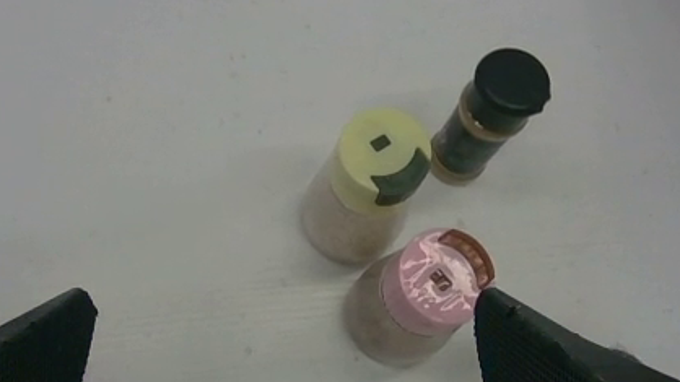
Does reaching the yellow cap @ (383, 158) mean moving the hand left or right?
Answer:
Right
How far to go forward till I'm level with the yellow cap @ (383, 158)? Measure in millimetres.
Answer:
152 mm
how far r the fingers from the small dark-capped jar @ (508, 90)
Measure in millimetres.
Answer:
235 mm
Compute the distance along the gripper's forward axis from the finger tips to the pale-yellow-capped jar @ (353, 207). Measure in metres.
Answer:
0.146 m
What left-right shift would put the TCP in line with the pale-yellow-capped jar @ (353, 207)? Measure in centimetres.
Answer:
3.1 cm to the right
